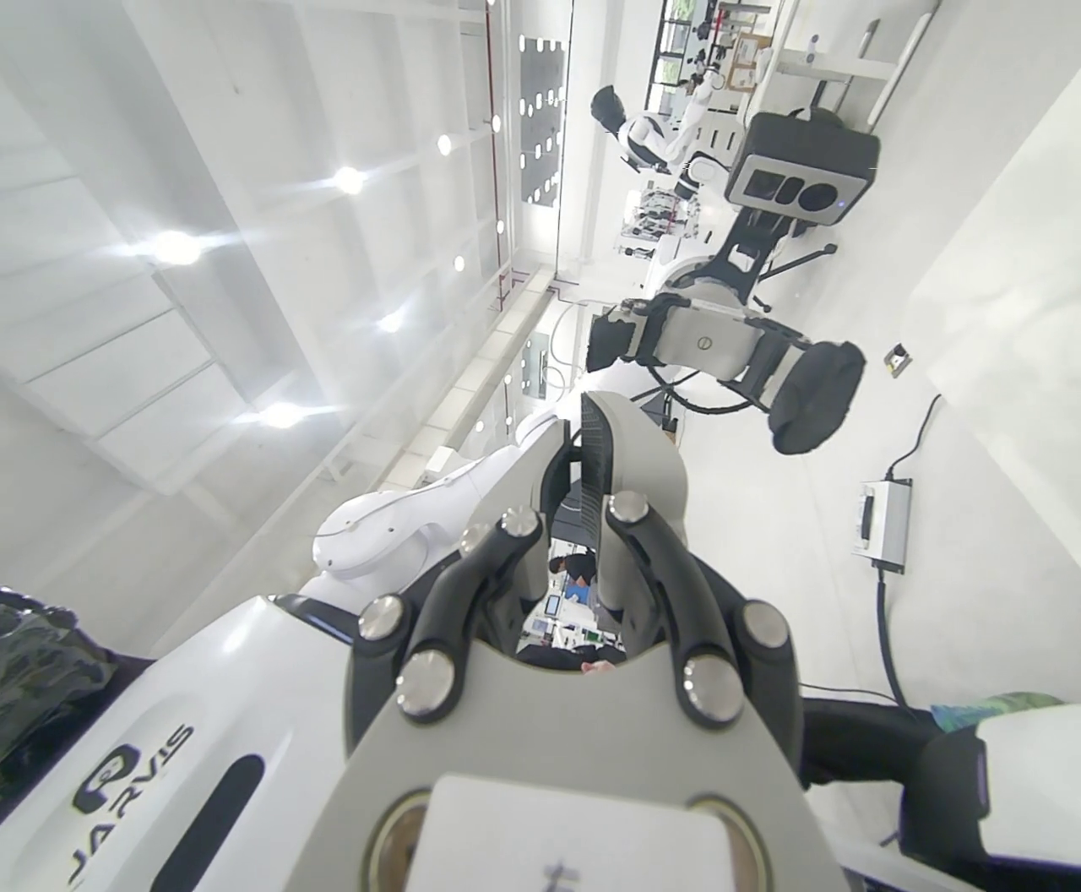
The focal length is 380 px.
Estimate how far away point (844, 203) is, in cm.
20.1
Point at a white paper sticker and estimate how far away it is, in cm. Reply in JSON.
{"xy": [490, 834], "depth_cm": 4.4}
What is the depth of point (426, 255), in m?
5.224
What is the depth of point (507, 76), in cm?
556.7
